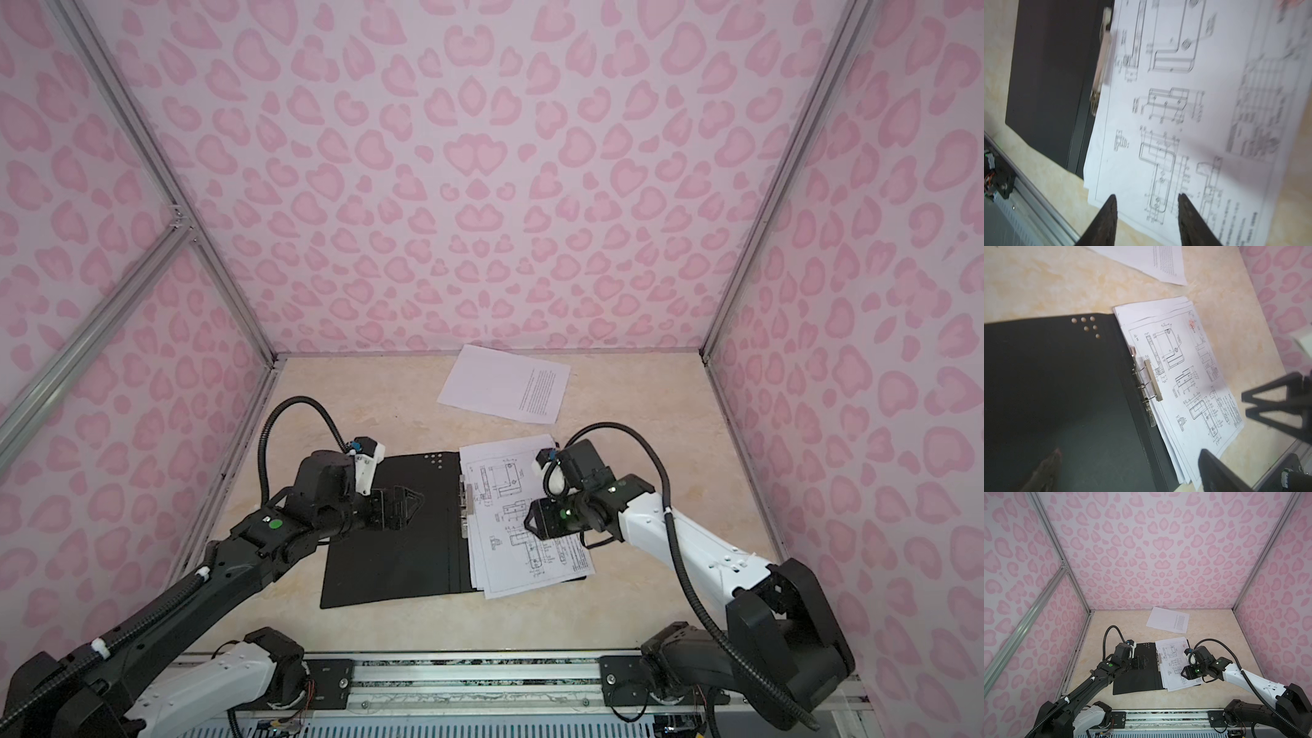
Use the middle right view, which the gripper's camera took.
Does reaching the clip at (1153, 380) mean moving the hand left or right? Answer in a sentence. To bring the tool in line with the clip at (1153, 380), nudge it right.
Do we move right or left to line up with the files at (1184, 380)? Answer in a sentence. Relative to the gripper, the files at (1184, 380) is on the right.
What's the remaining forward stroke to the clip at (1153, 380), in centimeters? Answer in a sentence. Looking down the gripper's axis, the fingertips are behind the clip at (1153, 380) by 14.9 cm.
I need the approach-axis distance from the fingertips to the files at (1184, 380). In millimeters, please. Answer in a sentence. The gripper's remaining advance to be level with the files at (1184, 380) is 200 mm.
